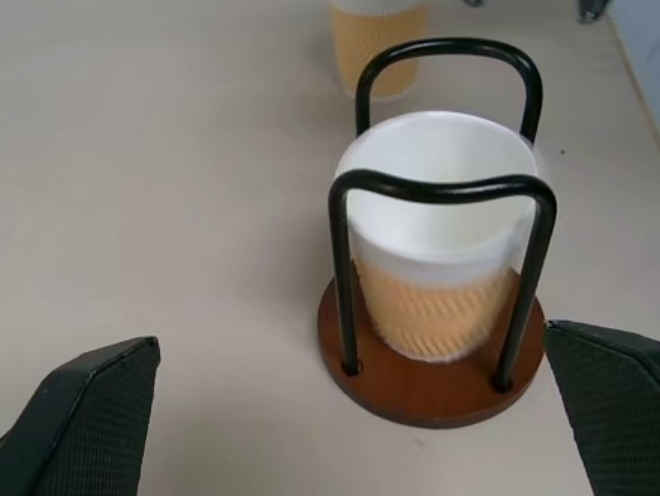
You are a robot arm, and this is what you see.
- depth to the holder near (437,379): 25.5 centimeters
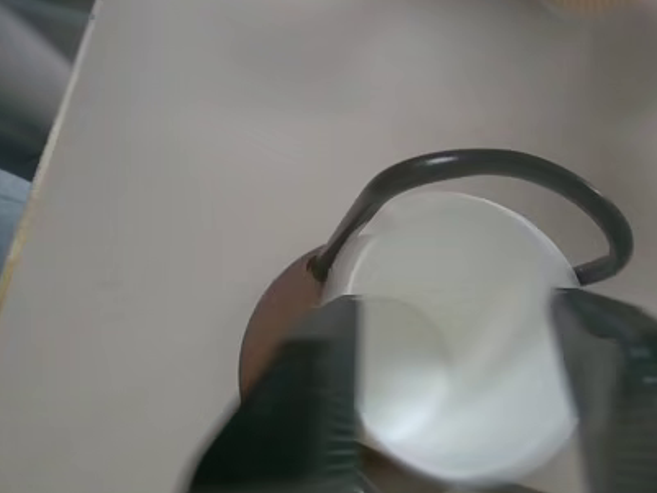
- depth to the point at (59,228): 26.0 centimeters
